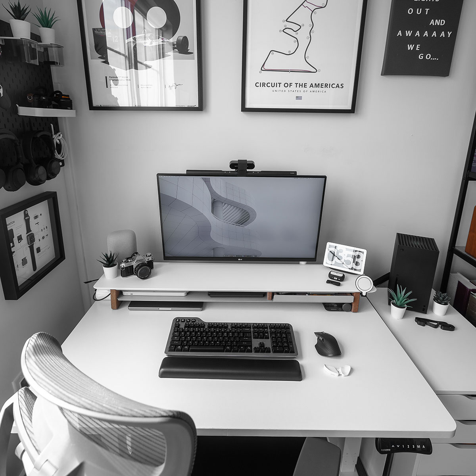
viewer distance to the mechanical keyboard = 1.7 m
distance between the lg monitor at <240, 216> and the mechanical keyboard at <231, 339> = 0.5 m
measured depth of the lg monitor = 2.0 m
